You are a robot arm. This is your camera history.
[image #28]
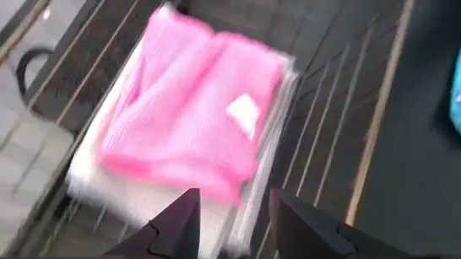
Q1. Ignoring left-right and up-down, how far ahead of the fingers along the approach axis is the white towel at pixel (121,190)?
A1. Approximately 12.0 cm

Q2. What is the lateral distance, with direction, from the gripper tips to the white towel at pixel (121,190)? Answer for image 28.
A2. 9.1 cm to the left

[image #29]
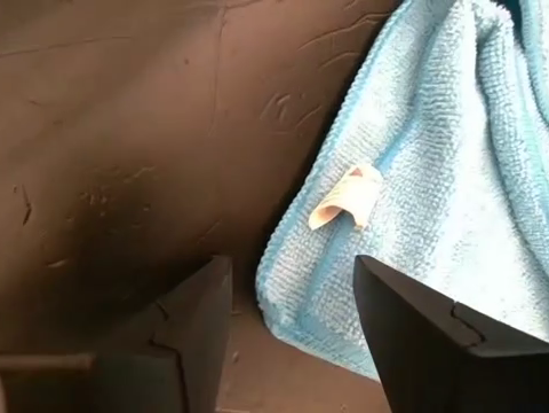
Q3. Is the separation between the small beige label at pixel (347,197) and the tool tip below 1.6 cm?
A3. No

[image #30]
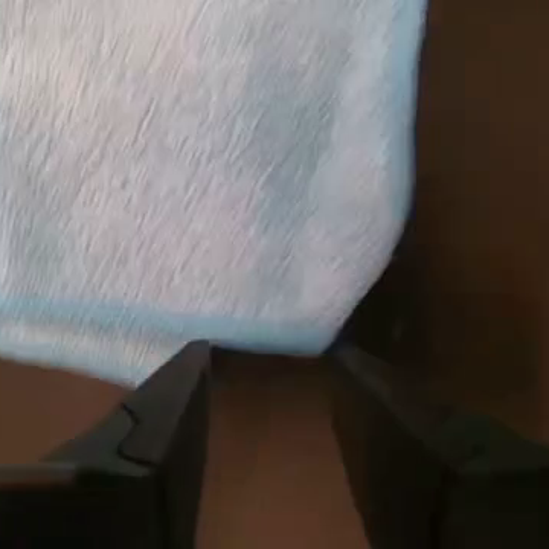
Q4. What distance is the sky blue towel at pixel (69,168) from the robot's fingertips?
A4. Approximately 7.6 cm

